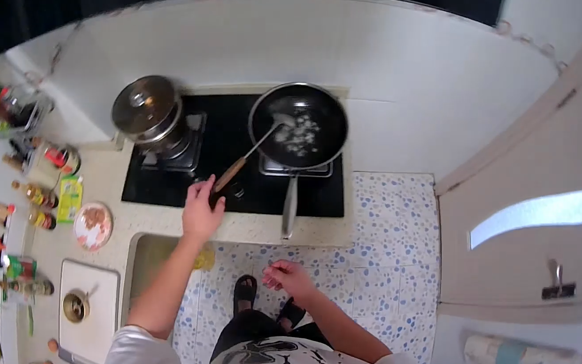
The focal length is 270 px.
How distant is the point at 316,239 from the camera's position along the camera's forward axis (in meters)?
0.86

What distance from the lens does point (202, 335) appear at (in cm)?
136.4

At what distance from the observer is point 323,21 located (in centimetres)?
70.0

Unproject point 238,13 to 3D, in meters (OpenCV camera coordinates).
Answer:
(-0.126, -0.454, 0.628)

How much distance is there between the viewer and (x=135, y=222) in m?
0.82

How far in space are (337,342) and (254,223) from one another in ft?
1.46

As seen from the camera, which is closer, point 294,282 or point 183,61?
point 294,282

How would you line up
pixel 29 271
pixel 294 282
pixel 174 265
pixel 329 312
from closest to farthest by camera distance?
pixel 174 265 < pixel 329 312 < pixel 294 282 < pixel 29 271

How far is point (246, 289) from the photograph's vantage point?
1462 millimetres

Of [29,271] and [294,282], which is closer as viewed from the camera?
[294,282]

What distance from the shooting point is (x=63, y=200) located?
0.81 meters

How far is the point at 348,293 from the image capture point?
1.50m

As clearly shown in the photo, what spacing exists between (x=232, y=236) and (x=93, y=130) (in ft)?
2.17

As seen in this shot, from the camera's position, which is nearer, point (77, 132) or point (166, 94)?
point (166, 94)

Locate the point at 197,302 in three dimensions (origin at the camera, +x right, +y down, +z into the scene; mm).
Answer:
(-516, 714, 1415)

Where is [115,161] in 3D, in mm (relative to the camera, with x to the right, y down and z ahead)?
(-660, -72, 881)

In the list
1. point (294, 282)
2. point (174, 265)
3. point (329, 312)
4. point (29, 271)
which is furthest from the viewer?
point (29, 271)

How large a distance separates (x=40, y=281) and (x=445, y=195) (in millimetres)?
2195

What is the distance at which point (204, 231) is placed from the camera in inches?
21.47

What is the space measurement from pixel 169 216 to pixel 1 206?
2.339 feet

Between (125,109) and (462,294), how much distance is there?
195.3 centimetres

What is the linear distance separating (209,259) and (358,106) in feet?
3.79

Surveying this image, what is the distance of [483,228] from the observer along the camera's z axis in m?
1.23
